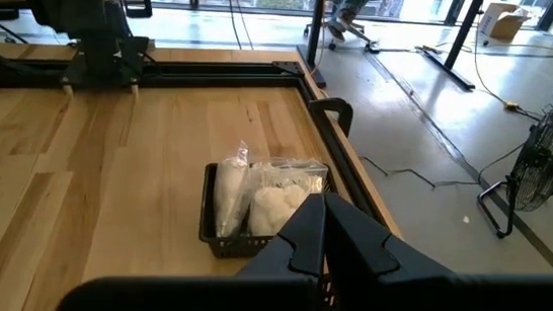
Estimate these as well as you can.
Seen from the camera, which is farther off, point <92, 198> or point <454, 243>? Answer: point <454, 243>
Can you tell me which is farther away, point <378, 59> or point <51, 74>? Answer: point <378, 59>
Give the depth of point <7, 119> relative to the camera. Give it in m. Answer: 0.520
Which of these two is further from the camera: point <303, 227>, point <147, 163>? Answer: point <147, 163>
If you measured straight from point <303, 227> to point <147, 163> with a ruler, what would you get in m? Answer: 0.440
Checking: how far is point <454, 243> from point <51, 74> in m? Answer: 1.597
